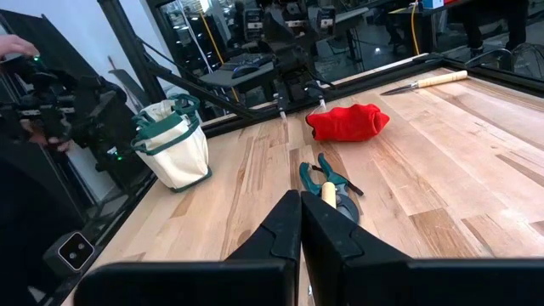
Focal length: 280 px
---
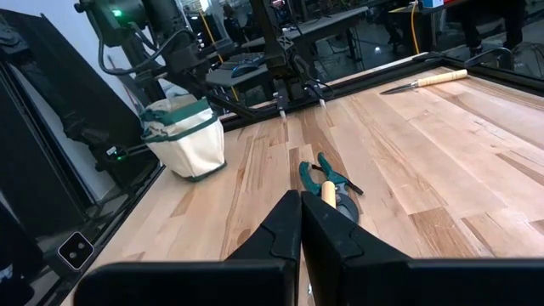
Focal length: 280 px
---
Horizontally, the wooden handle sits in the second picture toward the right.
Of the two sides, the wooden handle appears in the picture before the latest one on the right.
